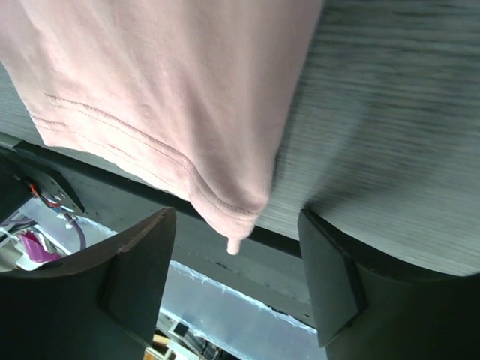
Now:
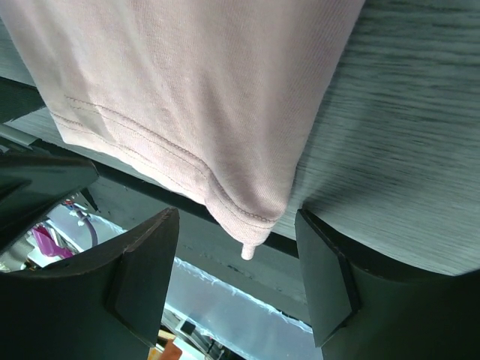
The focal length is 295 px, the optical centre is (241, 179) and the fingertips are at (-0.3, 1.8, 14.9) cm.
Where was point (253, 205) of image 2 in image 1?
[235, 198]
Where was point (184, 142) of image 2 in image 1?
[166, 138]
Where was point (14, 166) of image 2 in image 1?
out of view
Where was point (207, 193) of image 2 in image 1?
[191, 188]
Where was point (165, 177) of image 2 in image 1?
[149, 174]
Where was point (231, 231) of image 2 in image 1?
[215, 225]
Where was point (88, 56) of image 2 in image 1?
[67, 53]
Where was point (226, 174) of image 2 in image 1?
[207, 168]
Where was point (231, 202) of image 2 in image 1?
[214, 196]
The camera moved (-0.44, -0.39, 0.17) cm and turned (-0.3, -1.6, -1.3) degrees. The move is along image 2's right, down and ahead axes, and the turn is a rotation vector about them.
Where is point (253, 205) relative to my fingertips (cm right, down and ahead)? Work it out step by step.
Same point in image 1: (235, 198)
Lens distortion: small
With the camera's turn undone = (235, 198) rotated by (0.3, 1.6, 1.3) degrees = (243, 196)
Shift in x = 243 - 253 = -10 px
Pixels from centre = 243 - 241 = 2 px
Depth = (focal length * move right - pixels from centre * move ahead) / shift = (295 * (-0.44) - 2 * 0.17) / (-10) = (-129.8 - 0.34) / (-10) = -130.14 / (-10) = 13.0 cm
Right of the camera = (x - centre x) * depth / focal length = (253 - 241) * 13.0 / 295 = 0.5 cm
Down from the camera = (y - centre y) * depth / focal length = (205 - 179) * 13.0 / 295 = 1.1 cm
From the fingertips = (right, down, depth) - fingertips = (0.5, 1.1, 13.0) - (-0.3, 1.8, 14.9) = (0.8, -0.7, -1.9) cm
Is that point where the fingertips would close? no
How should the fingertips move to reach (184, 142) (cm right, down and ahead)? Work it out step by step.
Same point in image 1: (166, 138)
Lens distortion: small
With the camera's turn undone = (166, 138) rotated by (0.3, 1.6, 1.3) degrees = (176, 135)
Shift in x = 176 - 184 = -8 px, too small to triangulate
Estimated depth ≈ 14.4 cm
Right of the camera = (x - centre x) * depth / focal length = (184 - 241) * 14.4 / 295 = -2.8 cm
Down from the camera = (y - centre y) * depth / focal length = (142 - 179) * 14.4 / 295 = -1.8 cm
From the fingertips = (right, down, depth) - fingertips = (-2.8, -1.8, 14.4) - (-0.3, 1.8, 14.9) = (-2.5, -3.6, -0.5) cm
Is that point where the fingertips would close? no
